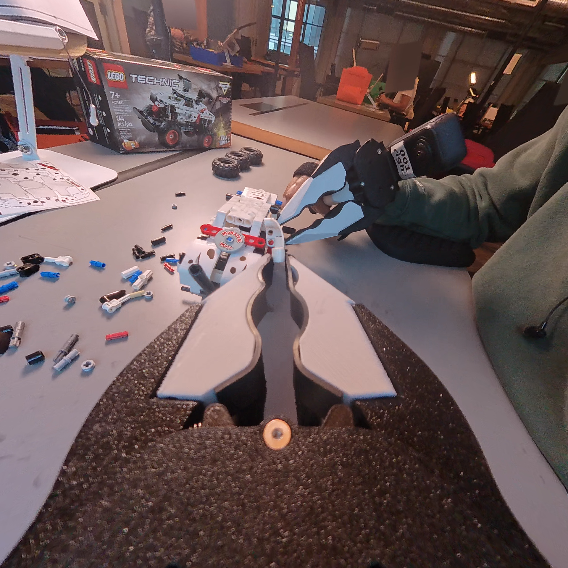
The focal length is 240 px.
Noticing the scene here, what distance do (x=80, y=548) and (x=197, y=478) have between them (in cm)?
1.8

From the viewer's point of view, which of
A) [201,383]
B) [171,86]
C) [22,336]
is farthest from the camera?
[171,86]

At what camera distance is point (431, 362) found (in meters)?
0.244

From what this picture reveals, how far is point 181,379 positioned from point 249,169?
55.8 centimetres

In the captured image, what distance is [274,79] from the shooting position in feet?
12.170

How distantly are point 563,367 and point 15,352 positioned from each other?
0.436 meters

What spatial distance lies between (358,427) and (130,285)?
10.02 inches

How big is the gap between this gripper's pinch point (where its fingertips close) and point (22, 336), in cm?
21.4

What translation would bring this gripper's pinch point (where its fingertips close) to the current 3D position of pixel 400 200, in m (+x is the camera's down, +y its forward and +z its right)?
(-0.110, 0.203, 0.174)

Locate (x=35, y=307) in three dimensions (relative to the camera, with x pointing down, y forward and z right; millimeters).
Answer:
(20, 206, -215)

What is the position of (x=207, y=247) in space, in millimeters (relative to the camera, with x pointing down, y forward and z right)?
(-29, 188, -61)

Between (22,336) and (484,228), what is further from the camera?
(484,228)

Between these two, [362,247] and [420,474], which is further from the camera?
[362,247]

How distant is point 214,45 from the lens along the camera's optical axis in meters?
2.660

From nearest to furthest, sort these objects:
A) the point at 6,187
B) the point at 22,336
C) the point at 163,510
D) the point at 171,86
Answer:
the point at 163,510, the point at 22,336, the point at 6,187, the point at 171,86

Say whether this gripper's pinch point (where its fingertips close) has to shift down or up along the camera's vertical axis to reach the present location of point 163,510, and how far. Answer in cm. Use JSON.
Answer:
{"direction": "down", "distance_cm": 5.4}

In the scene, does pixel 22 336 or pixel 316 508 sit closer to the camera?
pixel 316 508

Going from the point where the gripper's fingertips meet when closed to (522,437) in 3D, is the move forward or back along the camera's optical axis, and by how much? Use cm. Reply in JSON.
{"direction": "forward", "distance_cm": 5.2}

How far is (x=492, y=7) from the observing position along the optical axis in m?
3.882

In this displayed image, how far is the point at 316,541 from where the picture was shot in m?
0.039

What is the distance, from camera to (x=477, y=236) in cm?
38.9

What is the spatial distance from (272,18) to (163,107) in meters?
5.287

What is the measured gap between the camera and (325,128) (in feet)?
3.006

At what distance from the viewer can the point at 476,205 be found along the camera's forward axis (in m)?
0.363

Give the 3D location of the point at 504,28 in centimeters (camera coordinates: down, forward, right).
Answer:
(-426.7, 397.6, 367.5)

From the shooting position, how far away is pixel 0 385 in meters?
0.161

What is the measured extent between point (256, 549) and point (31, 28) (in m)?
0.476
